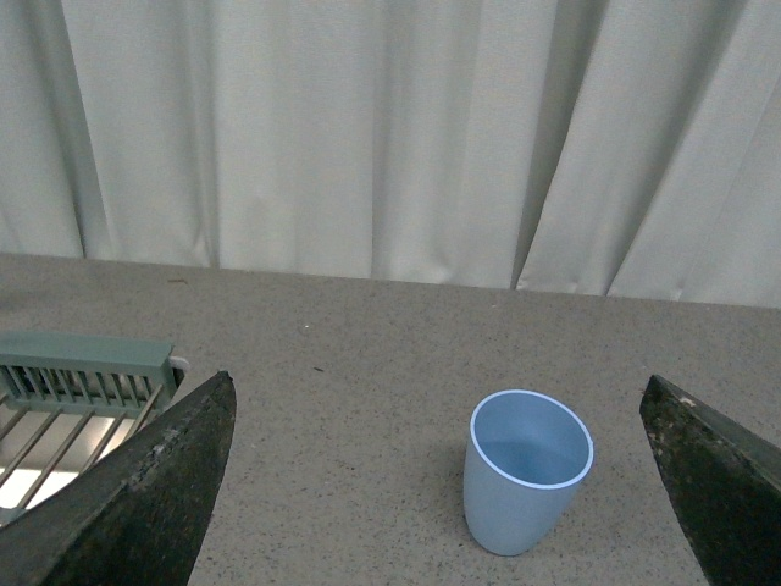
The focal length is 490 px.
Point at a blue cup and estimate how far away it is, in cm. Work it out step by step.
Pixel: (530, 452)
Edges: (517, 553), (537, 393)
Size in pixels = sqrt((537 - 517)^2 + (553 - 393)^2) = 161 px
Real size: about 11.2 cm
Depth = focal length * real size / size in pixels = 490 * 11.2 / 161 = 34.1 cm
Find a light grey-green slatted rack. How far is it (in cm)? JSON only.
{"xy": [77, 377], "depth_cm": 46.9}
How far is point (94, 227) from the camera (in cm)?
63.5
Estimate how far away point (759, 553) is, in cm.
7.1
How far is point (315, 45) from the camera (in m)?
0.491
